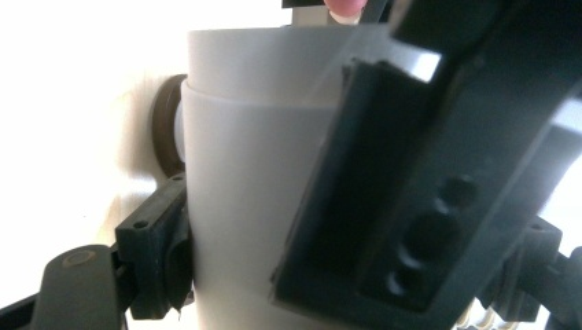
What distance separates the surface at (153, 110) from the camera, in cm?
23.6 centimeters
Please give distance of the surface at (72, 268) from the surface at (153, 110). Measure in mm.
198 millimeters
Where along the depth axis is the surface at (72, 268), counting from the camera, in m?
0.060 meters
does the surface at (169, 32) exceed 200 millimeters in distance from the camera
yes
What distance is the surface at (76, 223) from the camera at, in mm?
180 millimeters
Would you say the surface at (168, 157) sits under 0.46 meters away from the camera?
yes
